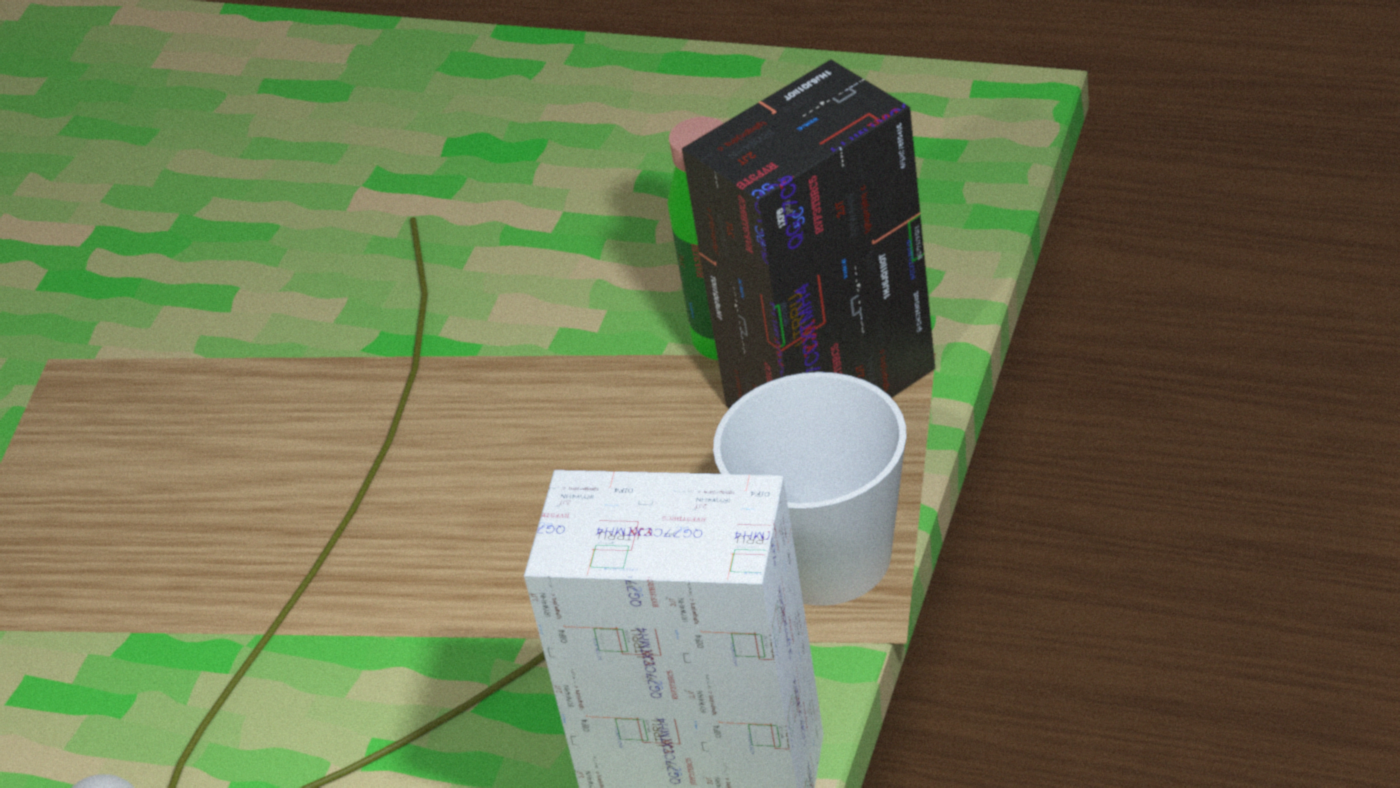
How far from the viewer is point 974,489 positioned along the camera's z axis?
2175 millimetres

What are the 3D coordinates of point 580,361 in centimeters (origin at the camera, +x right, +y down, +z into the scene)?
(-6.5, -1.8, 141.1)

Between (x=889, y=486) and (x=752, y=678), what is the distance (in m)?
0.162

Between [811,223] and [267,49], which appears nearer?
[811,223]

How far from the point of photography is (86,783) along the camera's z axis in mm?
1187

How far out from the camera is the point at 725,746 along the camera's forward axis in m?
1.120

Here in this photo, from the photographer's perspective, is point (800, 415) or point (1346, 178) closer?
point (800, 415)

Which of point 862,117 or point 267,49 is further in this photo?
point 267,49

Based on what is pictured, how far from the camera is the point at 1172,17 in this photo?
261.8 cm

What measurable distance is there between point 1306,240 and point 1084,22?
0.402 m

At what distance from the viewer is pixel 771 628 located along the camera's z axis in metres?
1.065

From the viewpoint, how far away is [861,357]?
132.4 centimetres

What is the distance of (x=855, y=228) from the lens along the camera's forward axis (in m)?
1.271

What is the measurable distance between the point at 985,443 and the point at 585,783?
3.627 ft

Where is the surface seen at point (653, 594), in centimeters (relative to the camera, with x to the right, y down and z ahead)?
(-1.9, 8.1, 105.8)

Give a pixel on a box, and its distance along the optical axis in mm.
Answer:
(676, 630), 1072 mm

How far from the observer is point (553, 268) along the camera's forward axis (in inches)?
57.96

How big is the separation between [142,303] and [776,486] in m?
0.553
